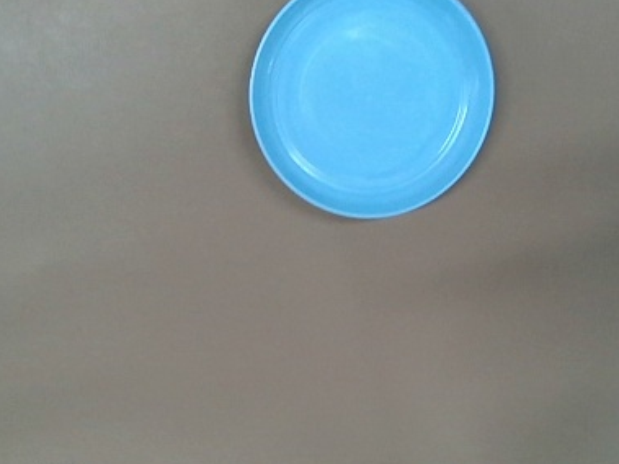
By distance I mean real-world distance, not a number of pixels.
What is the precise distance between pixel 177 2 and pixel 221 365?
1.080ft

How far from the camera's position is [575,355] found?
0.590 metres

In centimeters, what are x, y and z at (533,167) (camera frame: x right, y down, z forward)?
(19.4, -5.6, 55.0)

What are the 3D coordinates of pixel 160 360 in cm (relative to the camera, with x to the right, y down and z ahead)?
(-14.4, 12.5, 60.9)

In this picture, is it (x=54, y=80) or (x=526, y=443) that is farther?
(x=526, y=443)

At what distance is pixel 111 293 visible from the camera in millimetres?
595

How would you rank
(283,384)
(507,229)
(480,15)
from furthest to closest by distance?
(283,384) → (507,229) → (480,15)

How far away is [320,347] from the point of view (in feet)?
1.962

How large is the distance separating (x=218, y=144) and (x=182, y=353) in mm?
205

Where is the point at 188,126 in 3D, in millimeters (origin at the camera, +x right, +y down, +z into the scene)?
(-105, -91, 553)

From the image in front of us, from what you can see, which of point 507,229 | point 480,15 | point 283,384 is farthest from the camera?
point 283,384

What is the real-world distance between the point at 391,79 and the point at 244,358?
291 millimetres

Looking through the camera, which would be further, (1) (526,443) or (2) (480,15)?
(1) (526,443)

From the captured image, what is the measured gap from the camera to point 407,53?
1.722 feet

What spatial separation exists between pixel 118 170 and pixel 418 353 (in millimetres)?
324

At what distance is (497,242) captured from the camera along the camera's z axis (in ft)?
1.859

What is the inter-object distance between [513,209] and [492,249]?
0.040 meters

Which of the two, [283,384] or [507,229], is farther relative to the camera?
[283,384]

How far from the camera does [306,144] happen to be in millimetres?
544

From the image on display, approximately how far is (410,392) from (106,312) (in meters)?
0.301

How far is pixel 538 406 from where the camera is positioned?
0.603 meters

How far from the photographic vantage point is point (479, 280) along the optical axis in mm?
576

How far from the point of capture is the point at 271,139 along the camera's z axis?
21.14 inches
